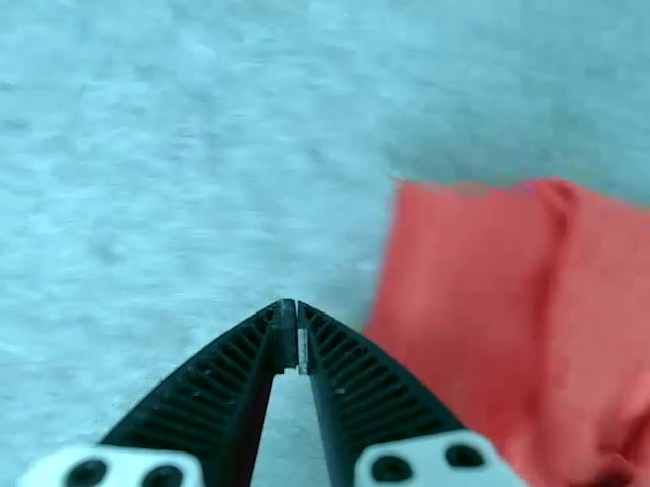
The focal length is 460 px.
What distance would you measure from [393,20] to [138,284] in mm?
152

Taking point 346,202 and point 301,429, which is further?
point 301,429

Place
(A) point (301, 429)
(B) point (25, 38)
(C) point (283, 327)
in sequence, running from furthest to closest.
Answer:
(A) point (301, 429)
(B) point (25, 38)
(C) point (283, 327)

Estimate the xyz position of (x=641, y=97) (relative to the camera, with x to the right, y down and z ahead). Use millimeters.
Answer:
(137, -59, 192)

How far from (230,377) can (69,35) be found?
5.80 inches

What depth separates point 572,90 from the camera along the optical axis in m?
0.190

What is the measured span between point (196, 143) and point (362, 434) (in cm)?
13.9

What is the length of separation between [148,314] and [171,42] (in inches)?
4.56

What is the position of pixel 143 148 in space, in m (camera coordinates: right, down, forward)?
(-0.068, -0.036, 0.186)

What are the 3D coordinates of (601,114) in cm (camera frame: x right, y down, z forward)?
(12.0, -5.2, 19.3)

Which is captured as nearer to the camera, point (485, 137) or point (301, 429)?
point (485, 137)

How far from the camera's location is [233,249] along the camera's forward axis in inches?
7.96

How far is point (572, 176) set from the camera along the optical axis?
0.201 metres

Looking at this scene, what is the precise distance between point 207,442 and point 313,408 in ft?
0.520

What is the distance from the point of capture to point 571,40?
183mm

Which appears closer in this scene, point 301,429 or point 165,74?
point 165,74

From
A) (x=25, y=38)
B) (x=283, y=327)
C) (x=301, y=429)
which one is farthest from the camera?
(x=301, y=429)

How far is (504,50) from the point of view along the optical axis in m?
0.183

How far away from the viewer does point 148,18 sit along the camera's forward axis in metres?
0.172

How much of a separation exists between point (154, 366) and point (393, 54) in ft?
0.571

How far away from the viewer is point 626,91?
0.626 ft

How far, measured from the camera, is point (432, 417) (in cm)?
8.5

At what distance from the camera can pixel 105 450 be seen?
74 millimetres
